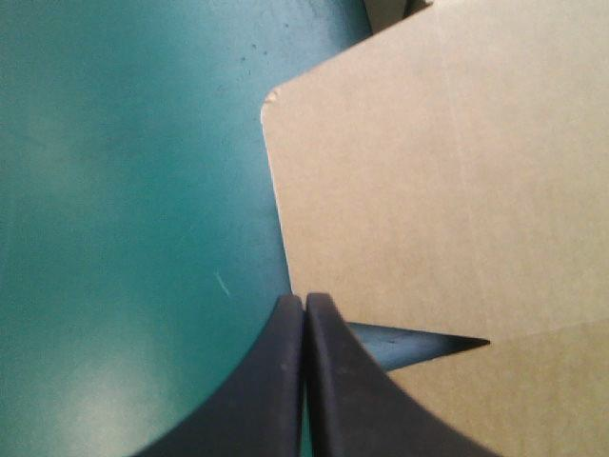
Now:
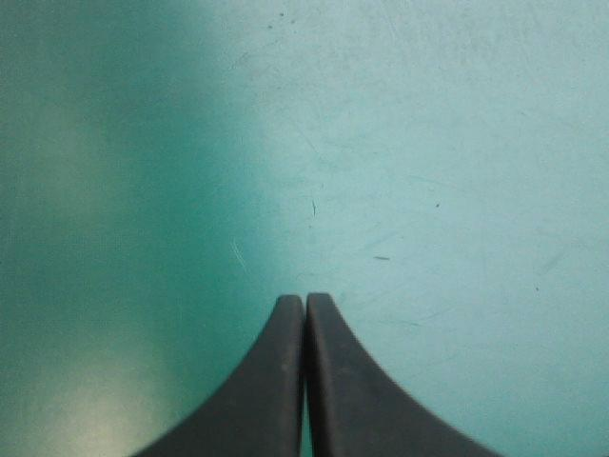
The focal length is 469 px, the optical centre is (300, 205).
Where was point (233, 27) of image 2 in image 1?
[208, 59]
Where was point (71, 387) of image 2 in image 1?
[69, 417]
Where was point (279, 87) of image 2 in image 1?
[254, 118]
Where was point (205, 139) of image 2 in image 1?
[185, 172]
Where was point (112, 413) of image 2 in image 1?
[109, 441]
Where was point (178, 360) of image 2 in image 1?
[168, 388]
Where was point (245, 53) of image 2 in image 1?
[221, 85]
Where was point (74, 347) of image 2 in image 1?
[69, 380]
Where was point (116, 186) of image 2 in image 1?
[101, 222]
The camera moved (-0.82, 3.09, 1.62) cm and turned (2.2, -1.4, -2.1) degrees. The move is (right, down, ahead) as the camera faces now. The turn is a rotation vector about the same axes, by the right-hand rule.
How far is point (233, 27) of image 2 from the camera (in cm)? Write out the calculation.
Match in image 1: (208, 59)
Lens distortion: small
Without the rotation = (208, 59) rotated by (-2.2, 1.4, 2.1) degrees = (226, 76)
Parallax in y = 76 - 27 = 49 px
Pixels from centre = 76 - 205 = -129 px
Depth = (focal length * move down - pixels from centre * move ahead) / parallax = (469 * 3.09 - (-129) * 1.62) / 49 = (1449.21 - (-208.98)) / 49 = 1658.19 / 49 = 33.8 cm
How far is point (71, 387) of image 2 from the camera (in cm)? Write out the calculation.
Match in image 1: (69, 417)
Lens distortion: small
Without the rotation = (69, 417) rotated by (-2.2, 1.4, 2.1) degrees = (71, 428)
Parallax in y = 428 - 387 = 41 px
Pixels from centre = 428 - 205 = 223 px
Depth = (focal length * move down - pixels from centre * move ahead) / parallax = (469 * 3.09 - 223 * 1.62) / 41 = (1449.21 - 361.26) / 41 = 1087.95 / 41 = 26.5 cm
